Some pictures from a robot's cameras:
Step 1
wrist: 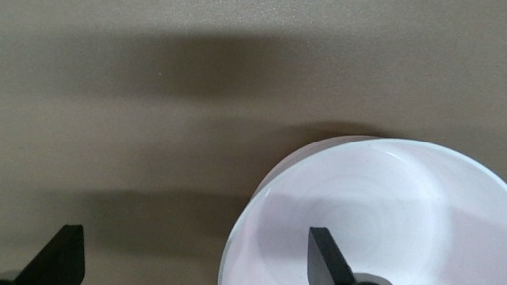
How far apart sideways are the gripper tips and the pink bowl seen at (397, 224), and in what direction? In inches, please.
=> Right by 3.7 inches.
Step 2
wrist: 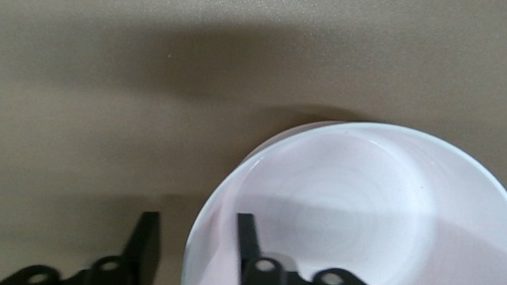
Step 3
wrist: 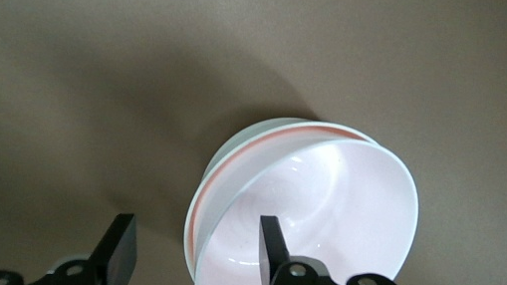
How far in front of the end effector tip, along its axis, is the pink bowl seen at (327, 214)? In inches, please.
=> 2.4 inches.
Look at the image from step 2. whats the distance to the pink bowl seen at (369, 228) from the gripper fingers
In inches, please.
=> 3.0 inches.
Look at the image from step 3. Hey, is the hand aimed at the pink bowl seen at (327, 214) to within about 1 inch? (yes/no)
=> No.
